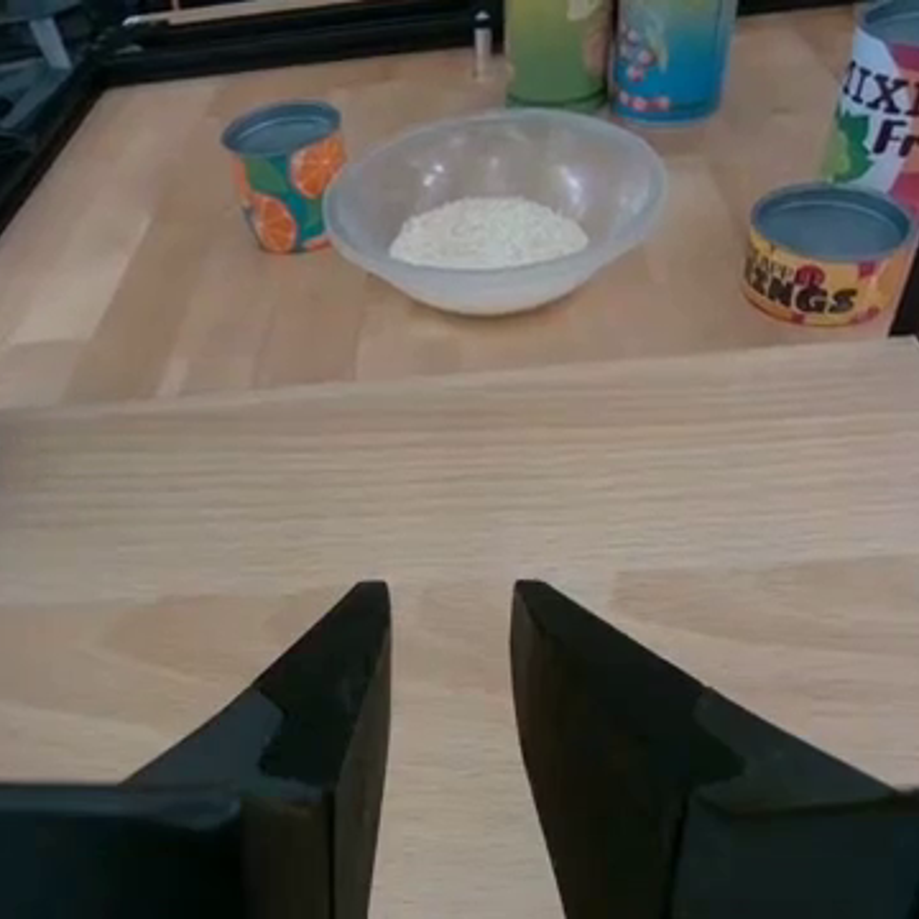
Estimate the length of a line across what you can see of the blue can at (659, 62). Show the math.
Real span ≈ 6.6 cm
Opposite edges: (611, 62), (726, 62)
Span in the image = 726 − 611 = 115 px
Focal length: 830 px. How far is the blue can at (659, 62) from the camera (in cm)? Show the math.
Depth = focal length × real span / span in the image = 830 × 6.6 / 115 = 47.6 cm
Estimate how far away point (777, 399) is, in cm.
26.7
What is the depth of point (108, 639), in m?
0.237
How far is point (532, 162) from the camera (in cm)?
42.8
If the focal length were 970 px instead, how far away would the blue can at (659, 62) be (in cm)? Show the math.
Depth = focal length × real span / span in the image = 970 × 6.6 / 115 = 55.7 cm
